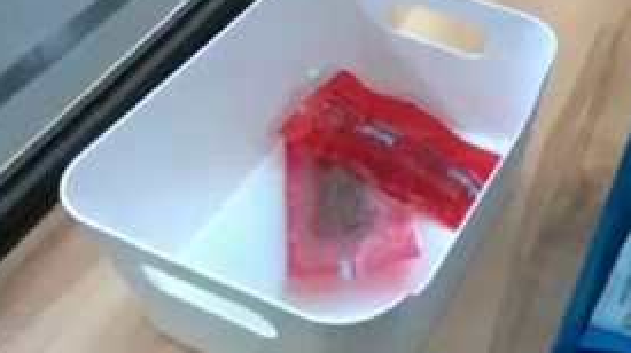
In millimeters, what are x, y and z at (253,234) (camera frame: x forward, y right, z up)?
(368, -28, -29)

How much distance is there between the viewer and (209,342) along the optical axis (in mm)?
314

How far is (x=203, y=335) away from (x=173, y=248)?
6.0cm

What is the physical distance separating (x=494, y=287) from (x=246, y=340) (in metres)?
0.12

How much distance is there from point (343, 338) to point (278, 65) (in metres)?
0.18

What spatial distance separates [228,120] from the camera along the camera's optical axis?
0.37 metres

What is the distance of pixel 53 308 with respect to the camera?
35.7 centimetres

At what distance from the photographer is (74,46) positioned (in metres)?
2.00

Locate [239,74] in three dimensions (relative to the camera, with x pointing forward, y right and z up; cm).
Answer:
(36.8, -3.3, 4.7)

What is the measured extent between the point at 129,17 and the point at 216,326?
1.88 metres

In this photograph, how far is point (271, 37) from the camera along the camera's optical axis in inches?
15.00

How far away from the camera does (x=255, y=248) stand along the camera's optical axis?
36.1 cm

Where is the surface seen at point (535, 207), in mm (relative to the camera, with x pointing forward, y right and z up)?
(373, 113, -15)

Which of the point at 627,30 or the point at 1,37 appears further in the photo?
the point at 1,37

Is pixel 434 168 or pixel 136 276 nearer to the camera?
pixel 136 276

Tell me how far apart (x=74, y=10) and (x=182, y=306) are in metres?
1.94

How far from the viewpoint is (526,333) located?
0.32 metres

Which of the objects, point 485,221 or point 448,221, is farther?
point 448,221

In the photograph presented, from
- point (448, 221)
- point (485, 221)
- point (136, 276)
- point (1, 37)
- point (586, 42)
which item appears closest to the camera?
point (136, 276)

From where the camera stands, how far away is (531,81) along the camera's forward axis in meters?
0.35

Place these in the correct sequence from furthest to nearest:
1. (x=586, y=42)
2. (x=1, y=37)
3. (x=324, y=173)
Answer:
(x=1, y=37) → (x=586, y=42) → (x=324, y=173)

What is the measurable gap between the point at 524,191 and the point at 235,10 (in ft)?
0.74

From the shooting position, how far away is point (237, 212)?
0.38 metres
